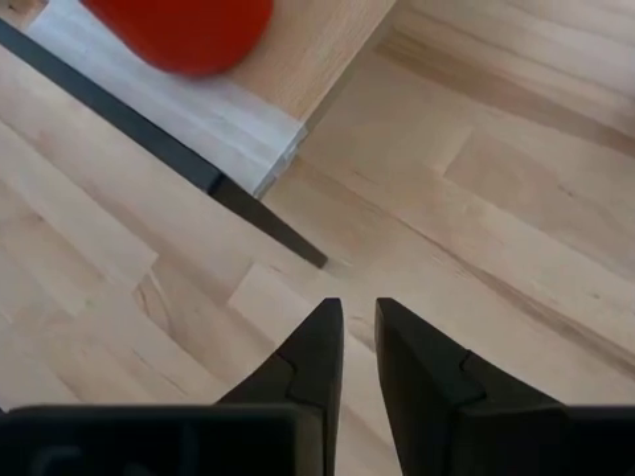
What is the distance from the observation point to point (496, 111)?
1.091 ft

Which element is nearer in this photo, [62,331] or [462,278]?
[462,278]

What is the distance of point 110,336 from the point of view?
0.374 metres

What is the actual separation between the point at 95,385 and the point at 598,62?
1.579 feet

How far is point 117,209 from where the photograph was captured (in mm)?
405

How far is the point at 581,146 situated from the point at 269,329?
0.892ft

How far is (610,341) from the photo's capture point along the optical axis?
10.97 inches

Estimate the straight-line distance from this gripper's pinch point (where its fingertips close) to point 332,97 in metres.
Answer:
0.130

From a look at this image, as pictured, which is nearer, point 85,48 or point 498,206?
point 85,48

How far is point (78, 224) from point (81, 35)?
0.202 metres

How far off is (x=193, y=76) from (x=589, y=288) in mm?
283

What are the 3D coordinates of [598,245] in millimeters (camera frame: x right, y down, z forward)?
(195, 5, 294)

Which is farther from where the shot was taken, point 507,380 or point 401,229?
point 401,229

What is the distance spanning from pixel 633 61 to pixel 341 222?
0.248 metres

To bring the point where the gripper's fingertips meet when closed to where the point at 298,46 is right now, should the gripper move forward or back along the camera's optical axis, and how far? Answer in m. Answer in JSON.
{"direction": "forward", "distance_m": 0.103}

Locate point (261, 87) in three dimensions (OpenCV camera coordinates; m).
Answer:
(-0.028, -0.073, 0.211)

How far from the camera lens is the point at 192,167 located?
0.566ft

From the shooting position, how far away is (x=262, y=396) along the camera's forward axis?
6.0cm

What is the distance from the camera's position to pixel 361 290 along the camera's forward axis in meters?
0.327

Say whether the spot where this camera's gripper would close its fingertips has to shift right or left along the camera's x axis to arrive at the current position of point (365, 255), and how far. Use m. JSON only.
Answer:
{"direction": "right", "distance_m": 0.025}

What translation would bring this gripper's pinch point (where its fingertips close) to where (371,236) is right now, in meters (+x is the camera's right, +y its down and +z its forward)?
(0.030, -0.021, 0.227)

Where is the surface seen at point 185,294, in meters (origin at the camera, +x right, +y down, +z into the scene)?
(-0.111, 0.048, 0.365)

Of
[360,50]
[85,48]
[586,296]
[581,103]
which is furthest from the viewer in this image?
[581,103]

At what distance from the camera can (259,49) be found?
217 millimetres

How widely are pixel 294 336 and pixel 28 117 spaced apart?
51.1cm

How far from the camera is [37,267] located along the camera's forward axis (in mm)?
413

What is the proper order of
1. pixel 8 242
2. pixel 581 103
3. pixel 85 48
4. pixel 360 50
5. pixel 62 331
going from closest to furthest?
pixel 360 50 → pixel 85 48 → pixel 581 103 → pixel 62 331 → pixel 8 242
